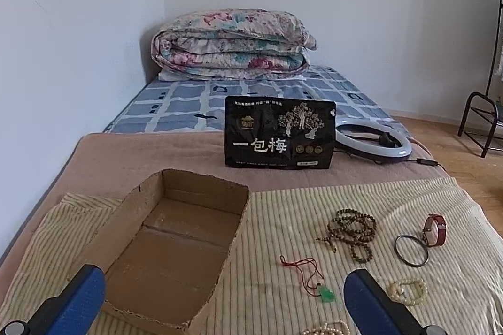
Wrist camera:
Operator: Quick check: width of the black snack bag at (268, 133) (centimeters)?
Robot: 14.6 centimeters.
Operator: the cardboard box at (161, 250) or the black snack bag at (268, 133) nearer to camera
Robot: The cardboard box.
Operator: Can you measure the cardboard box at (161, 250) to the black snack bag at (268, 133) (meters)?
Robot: 0.321 meters.
